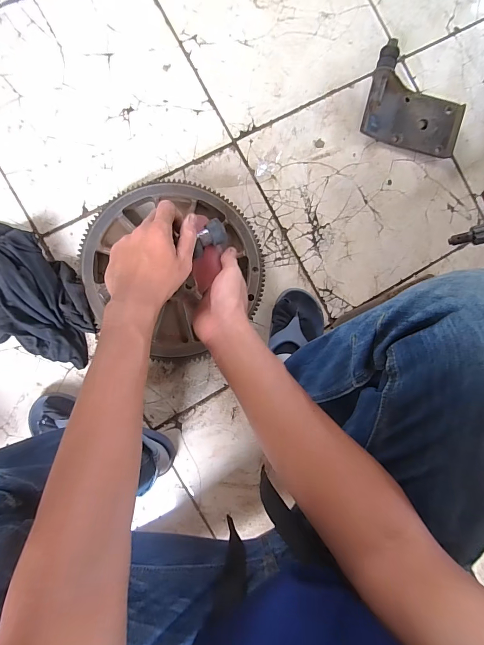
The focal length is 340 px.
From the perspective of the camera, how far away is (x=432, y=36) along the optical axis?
70.6 cm

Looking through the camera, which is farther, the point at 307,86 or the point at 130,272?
the point at 307,86

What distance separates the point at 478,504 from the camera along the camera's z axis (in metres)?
0.26

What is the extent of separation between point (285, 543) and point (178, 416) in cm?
32.1

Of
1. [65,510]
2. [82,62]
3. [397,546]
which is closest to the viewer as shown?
[65,510]

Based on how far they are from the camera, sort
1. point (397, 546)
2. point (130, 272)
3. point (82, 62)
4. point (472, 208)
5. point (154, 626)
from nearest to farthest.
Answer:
point (397, 546) < point (154, 626) < point (130, 272) < point (82, 62) < point (472, 208)

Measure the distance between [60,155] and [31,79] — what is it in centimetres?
14.4

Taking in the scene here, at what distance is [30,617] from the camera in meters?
0.18

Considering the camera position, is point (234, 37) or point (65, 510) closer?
point (65, 510)

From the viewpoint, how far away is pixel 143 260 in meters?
0.35

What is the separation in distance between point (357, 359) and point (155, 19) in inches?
28.80

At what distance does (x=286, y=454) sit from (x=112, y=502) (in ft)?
0.47

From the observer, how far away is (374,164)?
0.69 m

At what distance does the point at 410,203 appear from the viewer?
27.56 inches

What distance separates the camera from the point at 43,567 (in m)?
0.20

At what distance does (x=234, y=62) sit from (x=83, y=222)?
16.55 inches

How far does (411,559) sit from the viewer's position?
0.777 feet

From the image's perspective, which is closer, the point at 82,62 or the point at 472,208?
the point at 82,62

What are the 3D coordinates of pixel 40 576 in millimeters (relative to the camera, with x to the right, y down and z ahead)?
(-117, 148, 198)

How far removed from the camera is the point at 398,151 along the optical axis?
27.38 inches

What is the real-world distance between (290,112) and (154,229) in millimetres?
483

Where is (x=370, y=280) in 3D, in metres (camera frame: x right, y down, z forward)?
(0.259, -0.085, 0.688)

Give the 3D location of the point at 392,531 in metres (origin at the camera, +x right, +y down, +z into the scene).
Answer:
(0.113, 0.157, 0.255)
